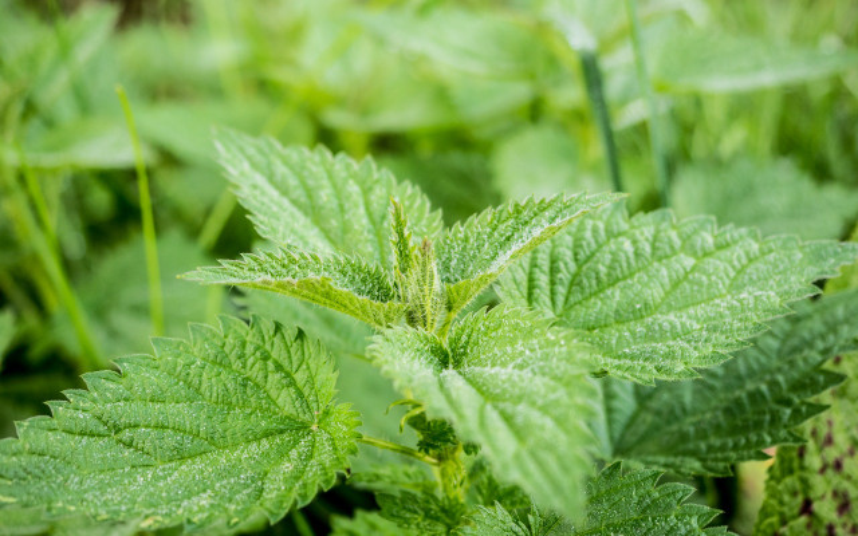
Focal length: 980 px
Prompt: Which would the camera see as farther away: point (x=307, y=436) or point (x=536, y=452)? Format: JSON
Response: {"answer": "point (x=307, y=436)"}

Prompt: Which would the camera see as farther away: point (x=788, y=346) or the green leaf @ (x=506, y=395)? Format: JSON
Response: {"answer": "point (x=788, y=346)"}

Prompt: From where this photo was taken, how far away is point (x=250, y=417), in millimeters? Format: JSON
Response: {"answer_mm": 198}

